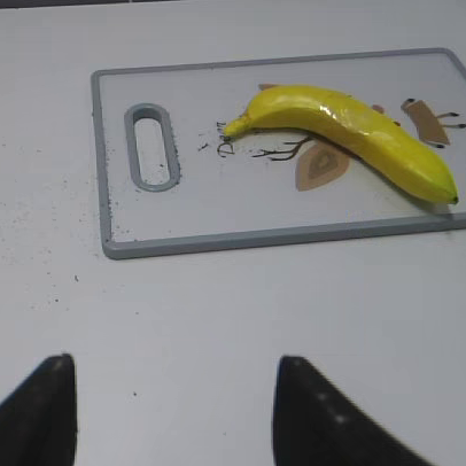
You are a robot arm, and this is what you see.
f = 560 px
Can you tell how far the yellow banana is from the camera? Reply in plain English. Seen from the camera, the yellow banana lies at a depth of 46.1 cm.
